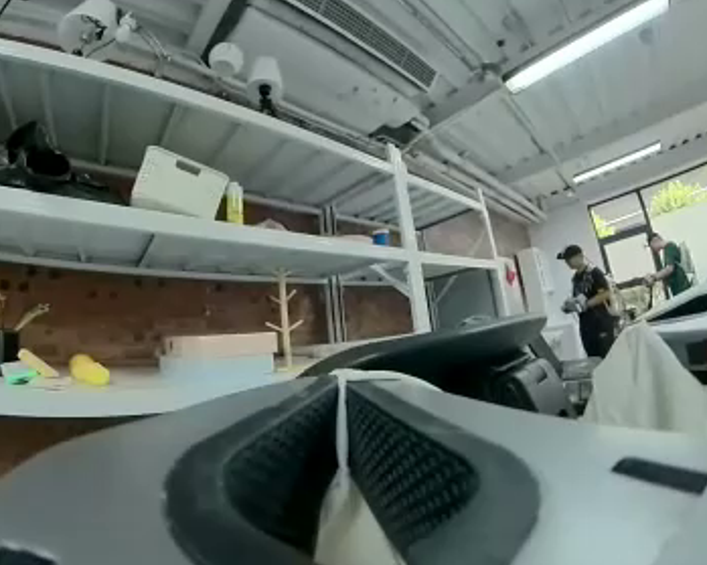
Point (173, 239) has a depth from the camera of 0.8m.
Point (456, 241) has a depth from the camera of 3.0m.
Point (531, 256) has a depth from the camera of 4.0m.
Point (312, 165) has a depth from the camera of 1.2m.
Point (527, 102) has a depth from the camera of 2.3m.
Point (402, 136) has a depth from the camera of 2.3m.
